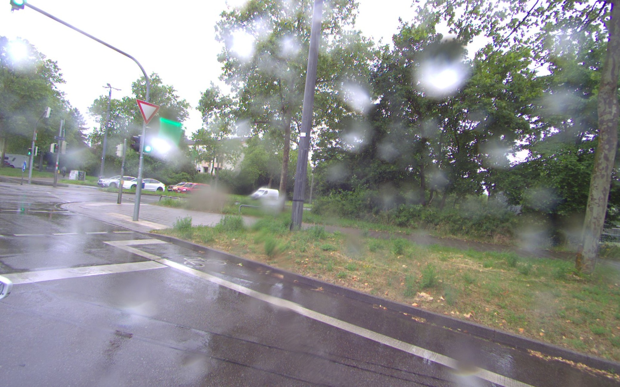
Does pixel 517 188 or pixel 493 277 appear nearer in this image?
pixel 493 277

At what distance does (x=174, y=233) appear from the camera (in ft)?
29.6

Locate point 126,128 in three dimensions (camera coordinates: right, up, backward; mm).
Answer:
(-25661, 9802, -44169)

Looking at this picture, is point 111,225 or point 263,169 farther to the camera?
point 263,169

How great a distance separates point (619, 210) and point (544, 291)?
34.6 ft

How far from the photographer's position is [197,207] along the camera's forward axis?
57.3 feet

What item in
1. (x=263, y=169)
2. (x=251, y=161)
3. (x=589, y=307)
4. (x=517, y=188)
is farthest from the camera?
(x=263, y=169)

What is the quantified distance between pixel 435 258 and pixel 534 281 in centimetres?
207

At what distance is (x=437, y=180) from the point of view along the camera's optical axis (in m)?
18.5

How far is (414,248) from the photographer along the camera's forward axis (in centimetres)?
829

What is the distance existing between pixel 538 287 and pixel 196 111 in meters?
11.1

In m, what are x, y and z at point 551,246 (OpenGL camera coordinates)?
(9.38, -1.66, -12.45)

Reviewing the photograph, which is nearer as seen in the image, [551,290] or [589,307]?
[589,307]

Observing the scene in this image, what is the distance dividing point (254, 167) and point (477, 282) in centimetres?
5529

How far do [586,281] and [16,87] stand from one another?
52085 millimetres

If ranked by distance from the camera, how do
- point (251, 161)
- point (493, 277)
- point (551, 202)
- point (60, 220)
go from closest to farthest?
point (493, 277), point (60, 220), point (551, 202), point (251, 161)

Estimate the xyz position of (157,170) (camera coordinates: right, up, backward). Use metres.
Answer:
(-28.94, 5.73, -60.05)

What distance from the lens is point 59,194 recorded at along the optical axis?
17116 mm

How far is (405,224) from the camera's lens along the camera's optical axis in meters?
15.3

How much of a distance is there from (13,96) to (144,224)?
139ft

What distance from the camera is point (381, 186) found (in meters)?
17.3

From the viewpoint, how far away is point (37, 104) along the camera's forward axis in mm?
38625

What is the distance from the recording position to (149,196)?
26576 mm
